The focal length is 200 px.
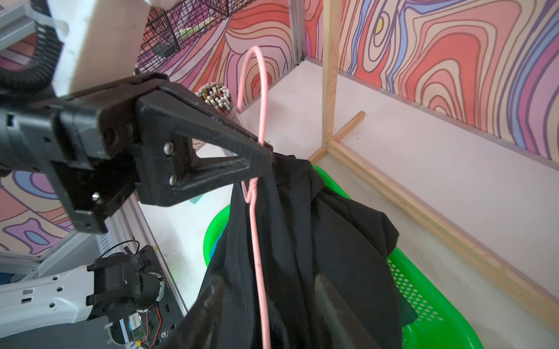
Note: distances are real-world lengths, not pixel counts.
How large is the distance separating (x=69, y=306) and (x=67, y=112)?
34.5 centimetres

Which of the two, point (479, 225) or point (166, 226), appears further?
point (166, 226)

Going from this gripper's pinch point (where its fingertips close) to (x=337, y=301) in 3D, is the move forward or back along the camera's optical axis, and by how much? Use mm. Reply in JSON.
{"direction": "back", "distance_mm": 20}

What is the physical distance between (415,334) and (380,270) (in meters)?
0.164

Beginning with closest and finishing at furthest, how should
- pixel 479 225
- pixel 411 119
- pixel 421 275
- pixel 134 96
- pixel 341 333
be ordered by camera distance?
pixel 341 333
pixel 134 96
pixel 421 275
pixel 479 225
pixel 411 119

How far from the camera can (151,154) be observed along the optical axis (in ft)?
0.367

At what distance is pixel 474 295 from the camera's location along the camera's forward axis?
1.066 feet

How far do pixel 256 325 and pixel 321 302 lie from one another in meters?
0.135

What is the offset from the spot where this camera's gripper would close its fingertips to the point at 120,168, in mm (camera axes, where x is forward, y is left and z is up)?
(25, 92, 54)

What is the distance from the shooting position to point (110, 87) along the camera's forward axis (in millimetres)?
102

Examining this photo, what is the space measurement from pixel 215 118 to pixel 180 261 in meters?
0.435

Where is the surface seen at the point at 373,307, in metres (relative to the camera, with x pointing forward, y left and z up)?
(0.227, -0.120, -0.145)

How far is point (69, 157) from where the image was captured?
0.084 meters

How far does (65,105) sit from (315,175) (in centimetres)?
28.6

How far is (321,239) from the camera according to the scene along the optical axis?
24.6 cm

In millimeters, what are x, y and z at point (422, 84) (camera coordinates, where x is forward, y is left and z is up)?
(507, -396, 218)

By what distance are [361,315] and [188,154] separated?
0.244 m

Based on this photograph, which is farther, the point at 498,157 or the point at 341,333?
the point at 498,157

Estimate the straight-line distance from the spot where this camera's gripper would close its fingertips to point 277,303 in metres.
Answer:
0.131

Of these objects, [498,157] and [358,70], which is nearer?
[498,157]

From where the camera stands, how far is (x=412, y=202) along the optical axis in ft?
1.215

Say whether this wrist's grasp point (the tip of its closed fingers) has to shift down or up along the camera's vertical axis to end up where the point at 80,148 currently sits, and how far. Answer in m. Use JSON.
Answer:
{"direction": "up", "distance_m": 0.061}

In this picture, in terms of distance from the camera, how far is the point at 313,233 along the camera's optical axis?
25.2cm

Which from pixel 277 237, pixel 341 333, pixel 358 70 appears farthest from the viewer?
pixel 358 70

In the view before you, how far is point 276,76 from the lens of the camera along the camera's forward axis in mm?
744

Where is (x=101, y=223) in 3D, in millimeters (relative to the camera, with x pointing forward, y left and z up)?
(106, 92, -25)

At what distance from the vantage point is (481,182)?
402mm
